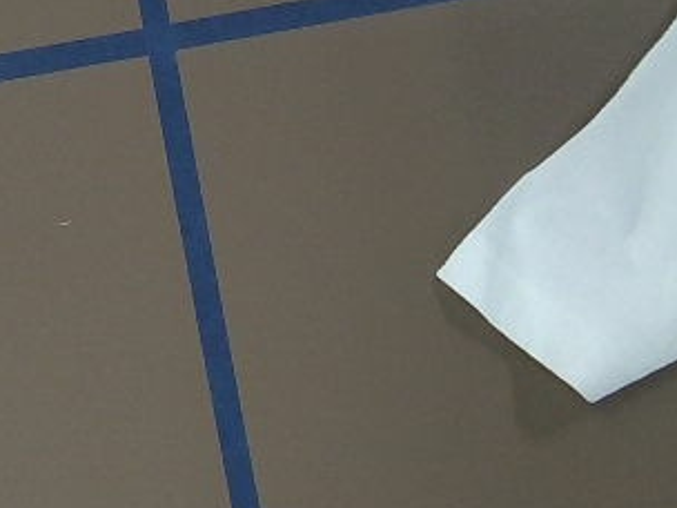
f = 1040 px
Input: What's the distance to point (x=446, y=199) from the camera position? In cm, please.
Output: Approximately 38.8 cm
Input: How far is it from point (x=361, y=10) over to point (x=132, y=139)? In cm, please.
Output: Approximately 9.6 cm
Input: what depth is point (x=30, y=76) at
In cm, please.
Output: Approximately 36.7 cm
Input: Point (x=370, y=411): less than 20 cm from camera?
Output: Nope
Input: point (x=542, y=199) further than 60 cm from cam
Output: Nope
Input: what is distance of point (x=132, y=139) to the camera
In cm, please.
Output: Approximately 37.2 cm
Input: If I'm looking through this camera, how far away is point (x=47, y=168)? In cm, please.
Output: Approximately 36.7 cm
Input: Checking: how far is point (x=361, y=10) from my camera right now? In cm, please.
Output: Approximately 38.7 cm
